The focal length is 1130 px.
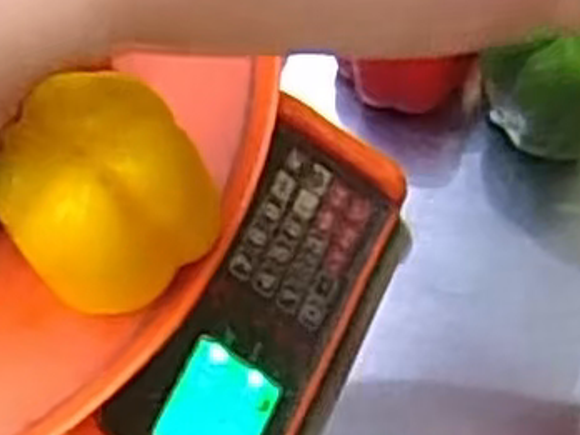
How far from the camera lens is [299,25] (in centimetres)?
41.5

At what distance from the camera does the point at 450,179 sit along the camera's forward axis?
751 millimetres

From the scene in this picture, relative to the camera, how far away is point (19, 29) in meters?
0.387

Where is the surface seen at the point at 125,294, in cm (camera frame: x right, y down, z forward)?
(-6.9, 3.3, 48.0)

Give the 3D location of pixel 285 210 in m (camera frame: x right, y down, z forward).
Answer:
(-0.002, -0.003, 0.598)

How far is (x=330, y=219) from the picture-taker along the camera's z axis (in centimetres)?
61.3

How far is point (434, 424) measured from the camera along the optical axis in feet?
2.823

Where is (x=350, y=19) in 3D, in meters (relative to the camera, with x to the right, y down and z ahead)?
(0.022, -0.072, 0.413)

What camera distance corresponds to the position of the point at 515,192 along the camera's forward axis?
71.1 centimetres

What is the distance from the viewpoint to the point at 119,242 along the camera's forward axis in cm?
45.7

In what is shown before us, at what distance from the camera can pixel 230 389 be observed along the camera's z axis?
56.3 cm

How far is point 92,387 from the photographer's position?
1.602ft
